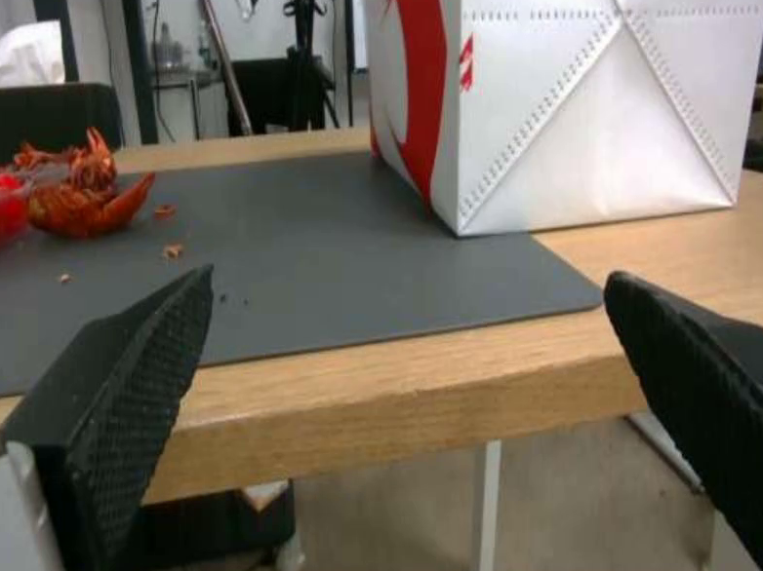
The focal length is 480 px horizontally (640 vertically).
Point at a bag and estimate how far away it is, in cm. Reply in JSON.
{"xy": [581, 56], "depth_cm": 27.4}
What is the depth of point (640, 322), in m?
0.105
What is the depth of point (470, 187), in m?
0.280
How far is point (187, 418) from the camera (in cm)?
16.0
